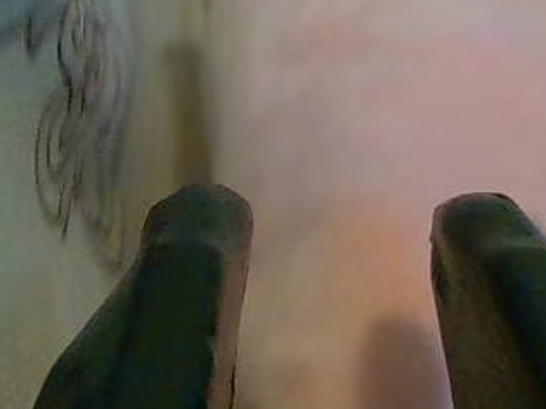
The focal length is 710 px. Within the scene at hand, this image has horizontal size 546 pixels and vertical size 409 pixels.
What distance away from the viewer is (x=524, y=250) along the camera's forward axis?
0.08 metres

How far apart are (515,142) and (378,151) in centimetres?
3.3

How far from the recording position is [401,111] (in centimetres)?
18.2

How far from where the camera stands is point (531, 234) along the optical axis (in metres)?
0.09

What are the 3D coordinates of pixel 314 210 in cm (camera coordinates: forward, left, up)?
(16.4, -0.9, -0.1)

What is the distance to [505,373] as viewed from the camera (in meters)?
0.07

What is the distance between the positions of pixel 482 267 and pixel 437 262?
0.098 feet

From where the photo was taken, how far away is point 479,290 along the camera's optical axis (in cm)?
8.3

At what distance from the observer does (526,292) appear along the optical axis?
0.07m

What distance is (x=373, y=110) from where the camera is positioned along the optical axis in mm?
185

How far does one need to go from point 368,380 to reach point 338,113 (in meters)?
0.09

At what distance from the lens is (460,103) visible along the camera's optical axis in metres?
0.18

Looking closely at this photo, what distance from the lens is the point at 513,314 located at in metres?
0.07

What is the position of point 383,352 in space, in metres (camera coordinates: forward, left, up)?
(0.126, -0.019, -0.026)

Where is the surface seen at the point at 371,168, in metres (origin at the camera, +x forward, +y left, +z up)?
(0.167, -0.023, 0.008)

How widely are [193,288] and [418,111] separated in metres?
0.12
